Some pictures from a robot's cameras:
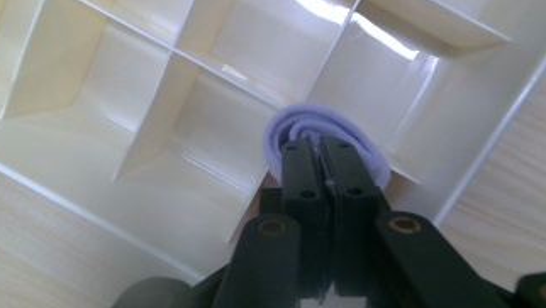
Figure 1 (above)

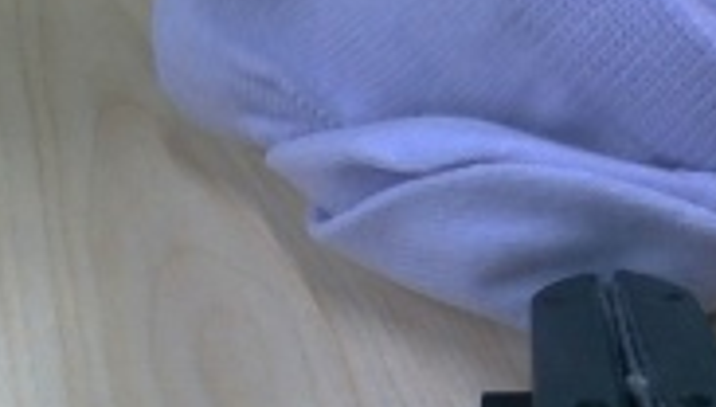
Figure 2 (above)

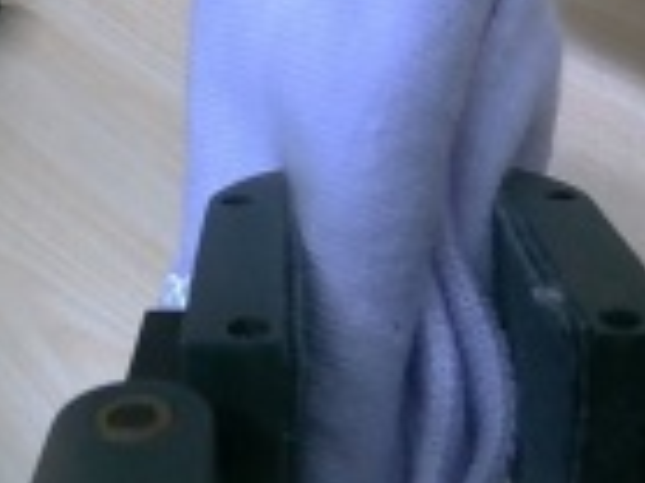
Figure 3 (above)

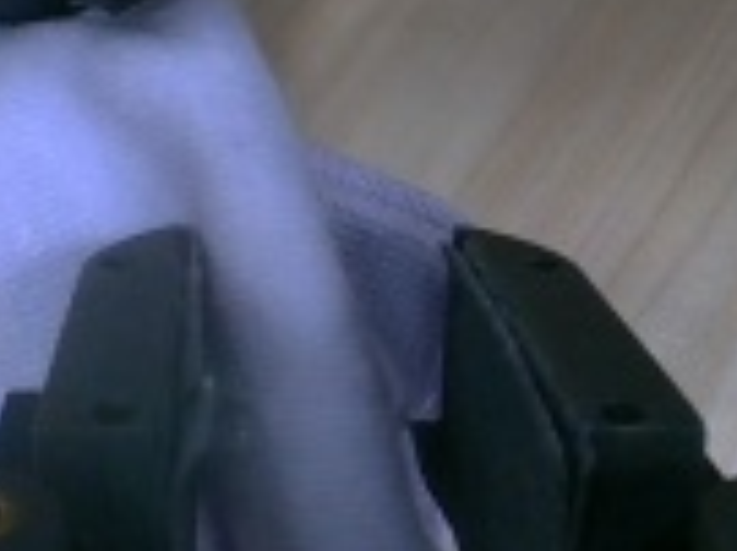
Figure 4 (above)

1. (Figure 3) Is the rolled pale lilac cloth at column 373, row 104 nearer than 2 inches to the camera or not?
nope
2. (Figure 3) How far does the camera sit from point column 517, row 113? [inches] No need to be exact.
4 inches
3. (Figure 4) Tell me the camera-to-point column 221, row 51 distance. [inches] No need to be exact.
4 inches
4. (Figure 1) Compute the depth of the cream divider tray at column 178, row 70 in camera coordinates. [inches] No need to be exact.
7 inches
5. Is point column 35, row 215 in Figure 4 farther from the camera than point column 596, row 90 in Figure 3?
nope
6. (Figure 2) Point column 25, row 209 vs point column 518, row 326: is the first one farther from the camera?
yep
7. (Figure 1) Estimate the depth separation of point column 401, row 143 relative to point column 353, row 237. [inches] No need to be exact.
4 inches
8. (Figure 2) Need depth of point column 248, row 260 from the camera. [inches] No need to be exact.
5 inches
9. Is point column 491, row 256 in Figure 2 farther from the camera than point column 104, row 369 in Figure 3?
nope
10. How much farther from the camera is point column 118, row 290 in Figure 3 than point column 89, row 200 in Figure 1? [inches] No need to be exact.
4 inches
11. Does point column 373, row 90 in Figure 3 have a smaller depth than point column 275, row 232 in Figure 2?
yep
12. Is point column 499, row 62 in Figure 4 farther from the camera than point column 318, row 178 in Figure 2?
yep
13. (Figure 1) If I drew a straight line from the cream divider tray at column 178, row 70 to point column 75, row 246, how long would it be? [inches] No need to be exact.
6 inches
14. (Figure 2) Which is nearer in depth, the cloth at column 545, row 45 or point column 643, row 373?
point column 643, row 373
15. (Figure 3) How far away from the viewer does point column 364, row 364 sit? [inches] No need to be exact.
4 inches
